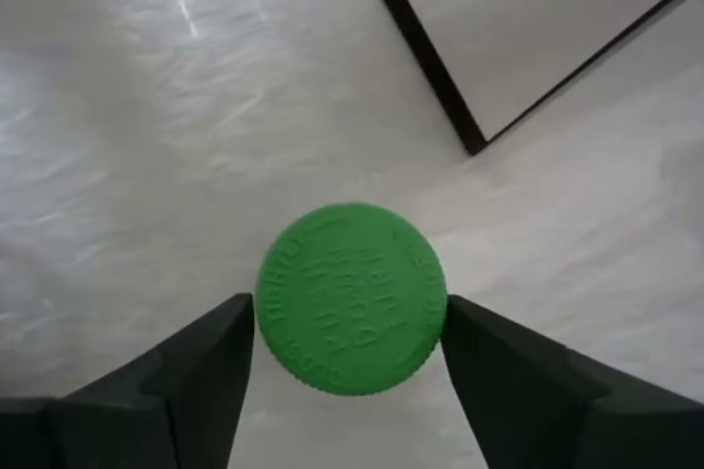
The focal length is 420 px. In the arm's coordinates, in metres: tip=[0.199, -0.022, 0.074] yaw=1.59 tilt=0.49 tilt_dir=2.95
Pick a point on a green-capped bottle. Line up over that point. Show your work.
Green-capped bottle: at (353, 314)
Where the gripper would land: (349, 312)
Gap right in the picture ≈ -0.002 m
Gap up in the picture ≈ 0.000 m
Picture right, in the arm's axes = (cos(yaw), sin(yaw)) = (cos(1.59), sin(1.59)) = (-0.019, 1.000)
Picture up, in the arm's axes = (-sin(yaw), cos(yaw)) = (-1.000, -0.019)
Move = gap right * picture right + gap up * picture up = -0.002 * (-0.019, 1.000) + 0.000 * (-1.000, -0.019) = (0.000, -0.002) m
Target = tip + move = (0.199, -0.022) + (0.000, -0.002) = (0.199, -0.024) m
Length of the move = sqrt(0.000^2 + (-0.002)^2) = 0.002 m
Lined up to begin with (within 0.02 m)? 0.002 < 0.02, so yes
